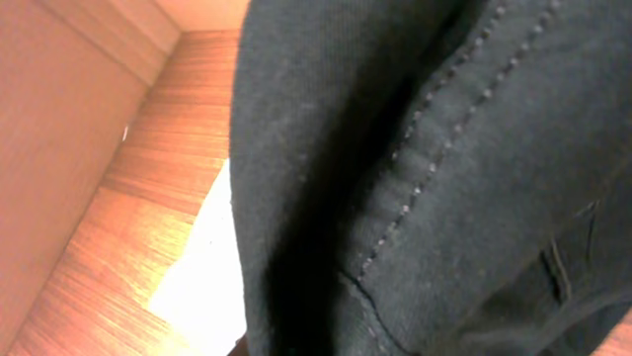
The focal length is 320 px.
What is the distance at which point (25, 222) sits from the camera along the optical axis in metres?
0.408

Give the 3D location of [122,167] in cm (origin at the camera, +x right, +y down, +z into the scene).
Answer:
(-28.6, -1.7, 46.9)

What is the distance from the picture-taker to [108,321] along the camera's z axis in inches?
14.58

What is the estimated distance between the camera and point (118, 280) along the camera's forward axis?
38.8 cm

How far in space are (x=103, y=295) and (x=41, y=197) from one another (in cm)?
15.7

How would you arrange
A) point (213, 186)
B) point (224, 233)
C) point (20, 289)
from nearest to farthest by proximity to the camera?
point (224, 233) → point (213, 186) → point (20, 289)

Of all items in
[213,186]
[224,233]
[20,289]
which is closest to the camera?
[224,233]

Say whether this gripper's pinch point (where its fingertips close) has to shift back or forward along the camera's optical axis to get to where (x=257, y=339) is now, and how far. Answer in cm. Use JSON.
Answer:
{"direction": "back", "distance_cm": 3.7}

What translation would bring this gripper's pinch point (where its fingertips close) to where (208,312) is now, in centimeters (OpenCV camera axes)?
(-9.9, 9.0, 20.0)

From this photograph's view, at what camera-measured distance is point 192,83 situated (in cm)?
47.5

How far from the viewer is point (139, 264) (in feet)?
1.256

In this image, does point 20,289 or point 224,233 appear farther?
point 20,289

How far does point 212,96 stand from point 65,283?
1.056 feet

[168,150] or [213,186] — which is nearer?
[213,186]

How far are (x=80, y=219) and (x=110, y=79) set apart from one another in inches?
8.20

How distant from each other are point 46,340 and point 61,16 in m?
0.413

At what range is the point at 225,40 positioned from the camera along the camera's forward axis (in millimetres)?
480

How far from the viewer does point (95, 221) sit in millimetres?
450

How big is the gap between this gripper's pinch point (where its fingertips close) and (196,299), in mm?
255

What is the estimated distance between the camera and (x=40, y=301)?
43.6 centimetres

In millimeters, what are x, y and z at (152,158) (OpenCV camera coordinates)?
(-231, -28, 448)

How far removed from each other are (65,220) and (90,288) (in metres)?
0.113

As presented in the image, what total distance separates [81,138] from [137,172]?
0.297ft

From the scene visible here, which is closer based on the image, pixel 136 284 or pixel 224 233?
pixel 224 233

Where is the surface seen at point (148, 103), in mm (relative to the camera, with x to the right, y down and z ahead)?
(-268, -120, 506)

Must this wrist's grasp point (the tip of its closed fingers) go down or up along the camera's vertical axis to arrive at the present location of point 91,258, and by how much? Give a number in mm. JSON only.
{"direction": "down", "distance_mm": 73}

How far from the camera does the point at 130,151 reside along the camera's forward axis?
0.476 metres
